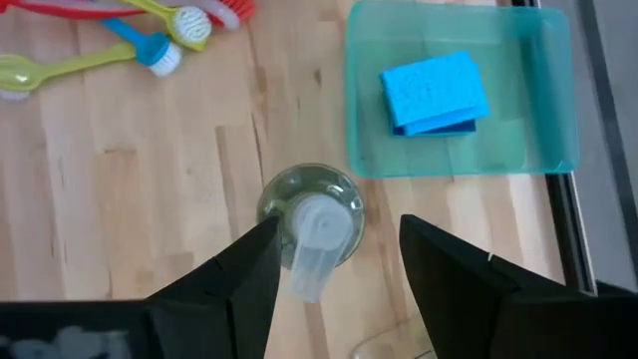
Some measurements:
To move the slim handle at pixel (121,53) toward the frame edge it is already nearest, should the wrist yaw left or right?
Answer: right
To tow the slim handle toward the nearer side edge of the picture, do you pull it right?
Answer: no
